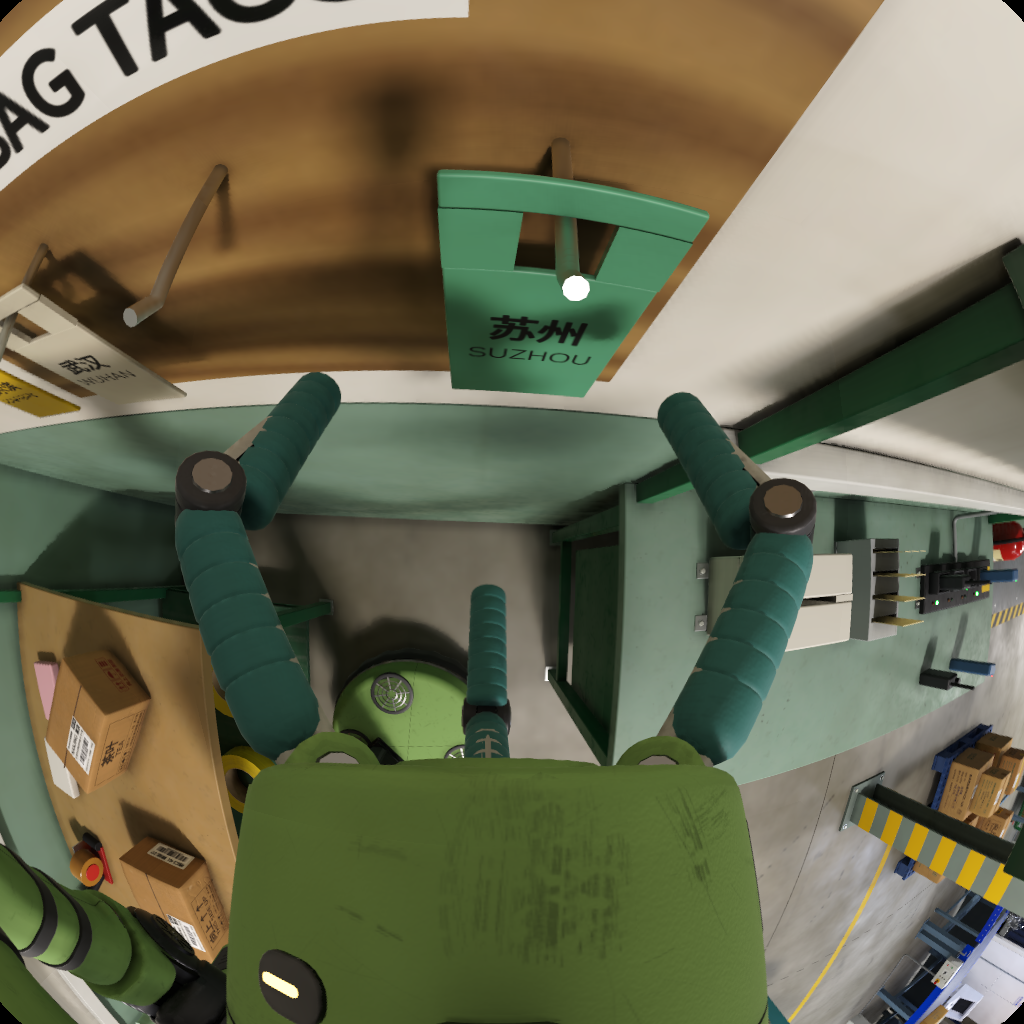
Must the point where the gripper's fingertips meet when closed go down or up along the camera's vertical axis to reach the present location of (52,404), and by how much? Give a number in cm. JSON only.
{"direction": "up", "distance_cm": 6.8}

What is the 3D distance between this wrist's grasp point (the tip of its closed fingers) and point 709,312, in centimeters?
18.0

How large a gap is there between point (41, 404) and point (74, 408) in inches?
1.29

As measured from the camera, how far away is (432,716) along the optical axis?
3.951 ft

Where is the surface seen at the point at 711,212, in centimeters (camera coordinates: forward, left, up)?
(12.1, -7.5, 11.3)

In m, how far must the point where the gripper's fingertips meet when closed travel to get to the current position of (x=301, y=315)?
0.166

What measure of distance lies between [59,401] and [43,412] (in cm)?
5.0

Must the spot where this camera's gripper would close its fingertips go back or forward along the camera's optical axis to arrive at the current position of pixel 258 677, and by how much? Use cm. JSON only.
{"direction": "back", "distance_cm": 8.0}

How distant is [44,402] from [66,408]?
0.020 m

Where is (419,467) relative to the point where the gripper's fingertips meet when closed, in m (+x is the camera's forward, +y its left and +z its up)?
(0.525, 0.139, 0.059)

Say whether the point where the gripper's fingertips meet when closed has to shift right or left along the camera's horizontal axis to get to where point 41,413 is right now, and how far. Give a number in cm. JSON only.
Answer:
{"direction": "left", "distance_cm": 36.7}

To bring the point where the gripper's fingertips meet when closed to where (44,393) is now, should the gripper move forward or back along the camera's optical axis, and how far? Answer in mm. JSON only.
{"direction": "forward", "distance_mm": 25}

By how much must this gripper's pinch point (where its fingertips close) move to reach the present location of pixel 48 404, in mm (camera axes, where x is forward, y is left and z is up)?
(41, 332, 68)

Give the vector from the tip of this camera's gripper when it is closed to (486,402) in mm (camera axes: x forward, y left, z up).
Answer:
(253, 18, 90)

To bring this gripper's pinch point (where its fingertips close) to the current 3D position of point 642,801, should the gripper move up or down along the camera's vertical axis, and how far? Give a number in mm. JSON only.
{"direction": "down", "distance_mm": 38}

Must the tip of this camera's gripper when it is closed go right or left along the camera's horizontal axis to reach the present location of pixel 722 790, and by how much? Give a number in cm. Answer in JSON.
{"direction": "right", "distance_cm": 3.0}

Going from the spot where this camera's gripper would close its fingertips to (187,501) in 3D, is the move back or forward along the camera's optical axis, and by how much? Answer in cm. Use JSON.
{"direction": "back", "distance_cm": 7.2}

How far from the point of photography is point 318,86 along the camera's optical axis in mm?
70

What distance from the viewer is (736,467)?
0.082 metres

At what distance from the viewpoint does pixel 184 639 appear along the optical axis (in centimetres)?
60.7
